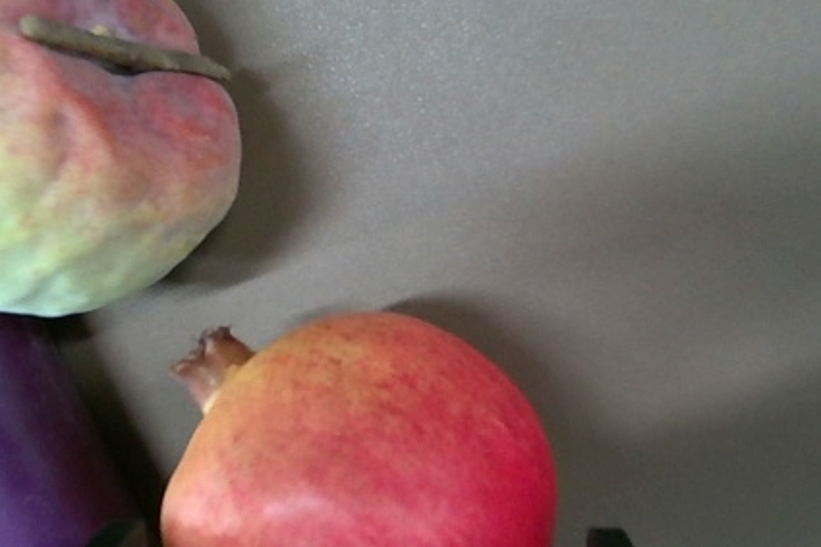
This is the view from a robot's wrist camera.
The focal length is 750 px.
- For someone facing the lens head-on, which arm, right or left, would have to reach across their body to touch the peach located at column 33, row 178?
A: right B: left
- B
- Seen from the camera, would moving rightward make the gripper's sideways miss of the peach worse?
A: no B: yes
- B
